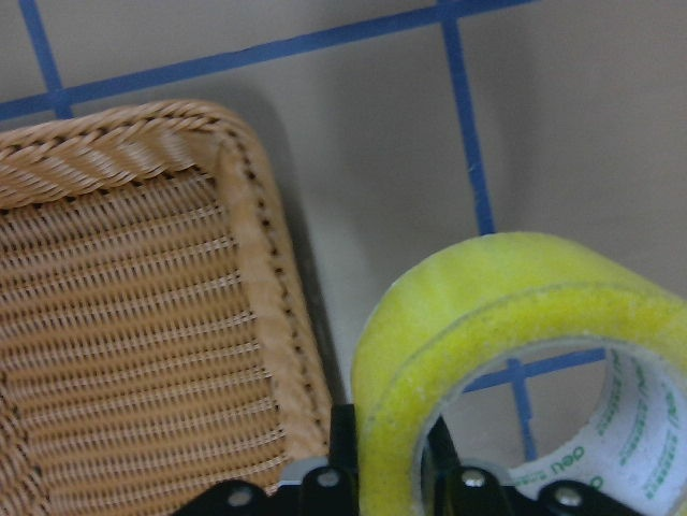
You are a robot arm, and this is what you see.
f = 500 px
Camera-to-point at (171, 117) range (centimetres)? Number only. 25.0
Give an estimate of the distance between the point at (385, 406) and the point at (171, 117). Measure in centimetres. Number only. 19.2
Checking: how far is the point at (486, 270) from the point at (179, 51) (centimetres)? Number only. 22.9
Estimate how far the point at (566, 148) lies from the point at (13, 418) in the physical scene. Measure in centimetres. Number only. 37.0
